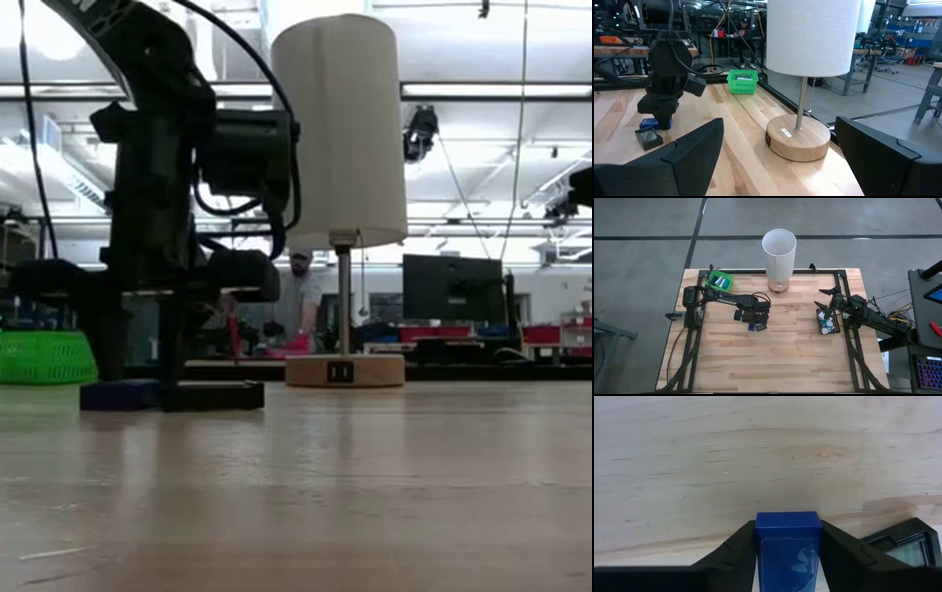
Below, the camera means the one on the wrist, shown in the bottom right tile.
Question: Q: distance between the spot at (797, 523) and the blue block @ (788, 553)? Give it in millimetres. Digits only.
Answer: 16

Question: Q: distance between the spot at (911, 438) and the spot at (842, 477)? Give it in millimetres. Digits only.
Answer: 36

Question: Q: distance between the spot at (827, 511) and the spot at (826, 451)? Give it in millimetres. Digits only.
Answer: 34

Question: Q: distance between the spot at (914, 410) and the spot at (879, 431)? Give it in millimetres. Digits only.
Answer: 16

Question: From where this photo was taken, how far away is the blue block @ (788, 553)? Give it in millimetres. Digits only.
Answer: 94

